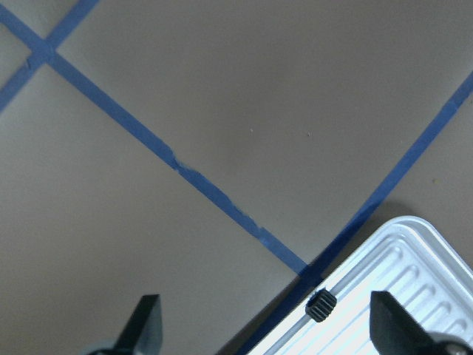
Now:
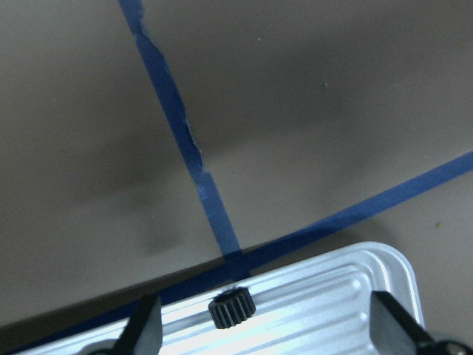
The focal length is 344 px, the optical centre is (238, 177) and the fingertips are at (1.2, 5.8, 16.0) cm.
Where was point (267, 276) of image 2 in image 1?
[334, 274]
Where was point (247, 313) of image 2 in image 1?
[332, 304]
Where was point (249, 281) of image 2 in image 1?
[323, 283]
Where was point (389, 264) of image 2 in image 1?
[413, 225]
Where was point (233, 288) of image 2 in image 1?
[316, 293]
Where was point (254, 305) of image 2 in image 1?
[334, 297]
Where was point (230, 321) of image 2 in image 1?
[324, 314]
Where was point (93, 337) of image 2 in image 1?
out of view
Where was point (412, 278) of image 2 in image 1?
[432, 228]
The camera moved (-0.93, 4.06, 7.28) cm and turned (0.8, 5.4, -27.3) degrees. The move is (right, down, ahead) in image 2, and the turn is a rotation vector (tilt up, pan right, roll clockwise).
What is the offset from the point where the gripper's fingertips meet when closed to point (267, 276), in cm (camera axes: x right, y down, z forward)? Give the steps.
In image 1: (334, 274)
Lens distortion: small
Corrected for the turn = (334, 274) rotated by (-0.8, -5.4, 27.3) degrees = (246, 303)
Shift in y = 303 - 276 = 27 px
Pixels from centre = 303 - 177 = 126 px
Depth = (focal length · move down - pixels from centre · move ahead) / shift = (344 · 4.06 - 126 · 7.28) / 27 = (1396.64 - 917.28) / 27 = 479.36 / 27 = 17.8 cm
Right of the camera = (x - centre x) · depth / focal length = (267 - 238) · 17.8 / 344 = 1.5 cm
Down from the camera = (y - centre y) · depth / focal length = (276 - 177) · 17.8 / 344 = 5.1 cm
Offset = (right, down, depth) - fingertips = (1.5, 5.1, 17.8) - (1.2, 5.8, 16.0) = (0.3, -0.7, 1.8) cm
Is that point where the fingertips would close? no
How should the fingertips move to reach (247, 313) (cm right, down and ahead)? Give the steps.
In image 1: (332, 304)
Lens distortion: small
Corrected for the turn = (332, 304) rotated by (-0.8, -5.4, 27.3) degrees = (231, 329)
Shift in x = 231 - 247 = -16 px
Pixels from centre = 231 - 238 = -7 px
Depth = (focal length · move right - pixels from centre · move ahead) / shift = (344 · (-0.93) - (-7) · 7.28) / (-16) = (-319.92 - (-50.96)) / (-16) = -268.96 / (-16) = 16.8 cm
Right of the camera = (x - centre x) · depth / focal length = (247 - 238) · 16.8 / 344 = 0.4 cm
Down from the camera = (y - centre y) · depth / focal length = (313 - 177) · 16.8 / 344 = 6.6 cm
Offset = (right, down, depth) - fingertips = (0.4, 6.6, 16.8) - (1.2, 5.8, 16.0) = (-0.8, 0.8, 0.8) cm
Is that point where the fingertips would close? maybe
